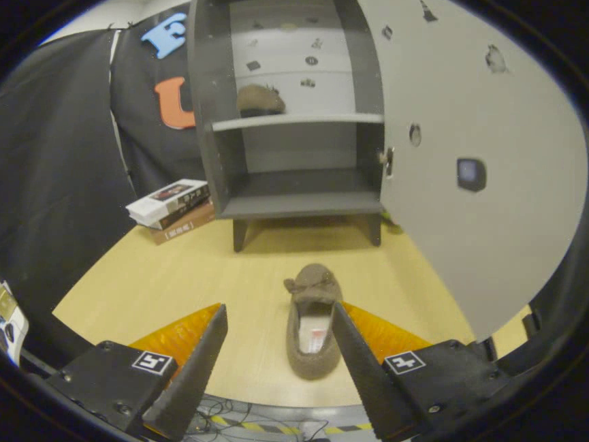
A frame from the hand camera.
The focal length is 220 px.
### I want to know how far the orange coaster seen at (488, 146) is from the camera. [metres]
no orange coaster visible

